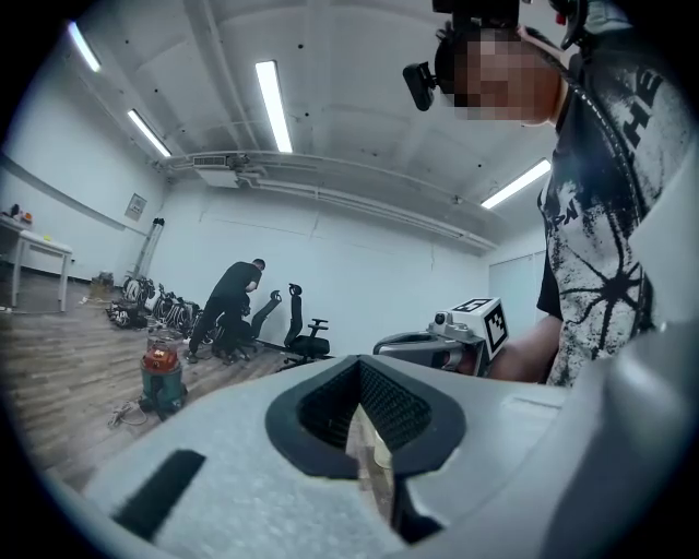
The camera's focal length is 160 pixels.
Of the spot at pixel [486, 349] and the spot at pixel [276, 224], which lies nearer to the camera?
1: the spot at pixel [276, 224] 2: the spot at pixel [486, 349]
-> 2
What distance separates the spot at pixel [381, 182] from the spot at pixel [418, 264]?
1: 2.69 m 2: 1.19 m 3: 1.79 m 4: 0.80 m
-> 3
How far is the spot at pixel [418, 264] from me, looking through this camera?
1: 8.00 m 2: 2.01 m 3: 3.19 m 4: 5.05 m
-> 3
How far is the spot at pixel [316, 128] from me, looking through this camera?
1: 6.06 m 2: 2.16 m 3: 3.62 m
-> 2
